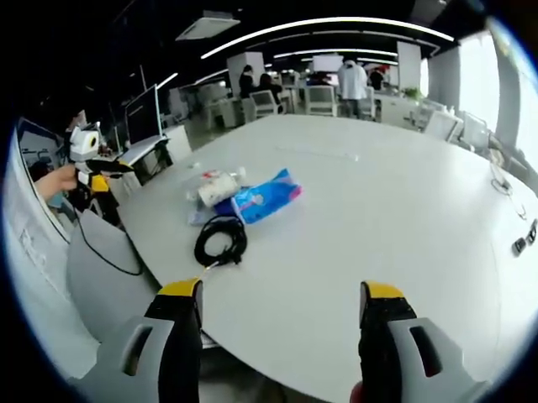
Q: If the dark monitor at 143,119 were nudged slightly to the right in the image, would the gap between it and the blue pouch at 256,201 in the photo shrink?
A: yes
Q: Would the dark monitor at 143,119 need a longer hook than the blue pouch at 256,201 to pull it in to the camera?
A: yes
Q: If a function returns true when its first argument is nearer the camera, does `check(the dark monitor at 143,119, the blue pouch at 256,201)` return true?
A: no
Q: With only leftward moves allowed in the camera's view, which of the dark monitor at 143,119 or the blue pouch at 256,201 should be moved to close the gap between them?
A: the blue pouch
